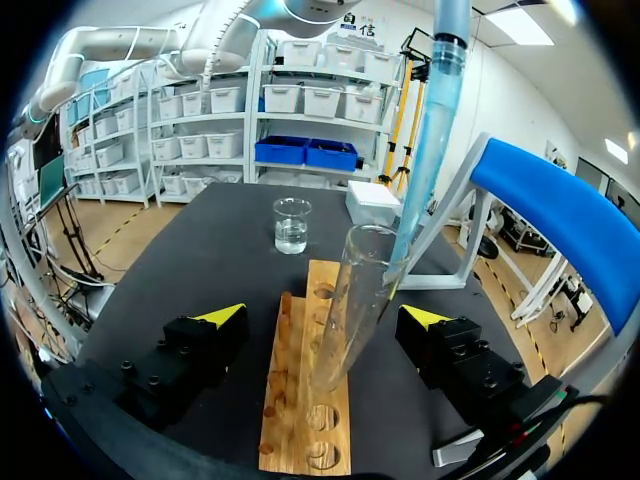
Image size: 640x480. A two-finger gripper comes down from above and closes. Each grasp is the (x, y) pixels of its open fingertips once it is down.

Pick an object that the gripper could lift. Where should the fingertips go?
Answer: [[267, 220], [315, 222]]

